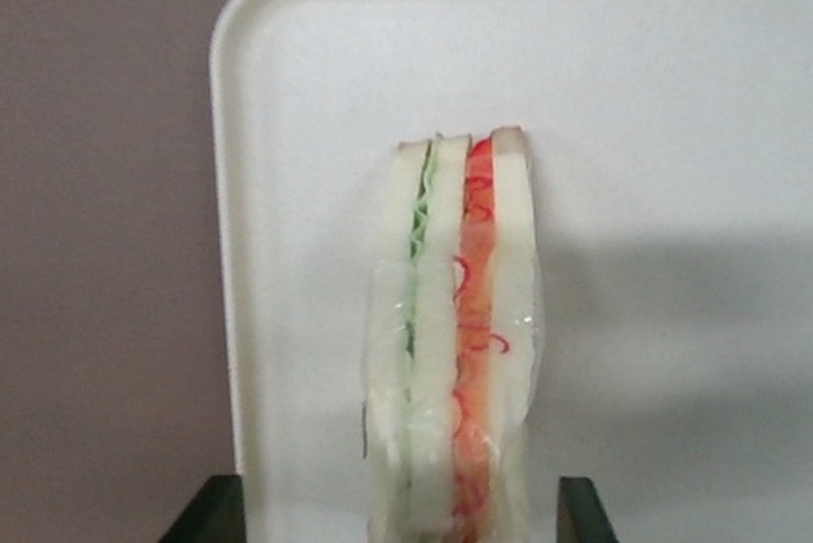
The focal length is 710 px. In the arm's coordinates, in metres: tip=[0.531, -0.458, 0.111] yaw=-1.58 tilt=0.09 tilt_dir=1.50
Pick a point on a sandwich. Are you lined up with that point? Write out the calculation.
Sandwich: at (455, 357)
Spot straight below the gripper: (416, 466)
Gap right in the image ≈ 0.009 m
Gap up in the image ≈ 0.022 m
Image right, in the arm's axes = (cos(yaw), sin(yaw)) = (cos(-1.58), sin(-1.58)) = (-0.009, -1.000)
Image up, in the arm's axes = (-sin(yaw), cos(yaw)) = (1.000, -0.009)
Move = gap right × image right + gap up × image up = 0.009 × (-0.009, -1.000) + 0.022 × (1.000, -0.009) = (0.022, -0.009) m
New position = tip + move = (0.531, -0.458) + (0.022, -0.009) = (0.553, -0.467) m
Distance to move = √(0.022² + (-0.009)²) = 0.024 m
Lined up (within 0.02 m)? 0.024 ≥ 0.02, so no
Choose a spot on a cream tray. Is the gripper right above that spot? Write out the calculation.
Cream tray: at (782, 284)
Spot straight below the gripper: (416, 466)
Gap right in the image ≈ 0.123 m
Gap up in the image ≈ 0.030 m
Image right, in the arm's axes = (cos(yaw), sin(yaw)) = (cos(-1.58), sin(-1.58)) = (-0.009, -1.000)
Image up, in the arm's axes = (-sin(yaw), cos(yaw)) = (1.000, -0.009)
Move = gap right × image right + gap up × image up = 0.123 × (-0.009, -1.000) + 0.030 × (1.000, -0.009) = (0.029, -0.123) m
New position = tip + move = (0.531, -0.458) + (0.029, -0.123) = (0.560, -0.581) m
Distance to move = √(0.029² + (-0.123)²) = 0.126 m
Lined up (within 0.02 m)? 0.126 ≥ 0.02, so no
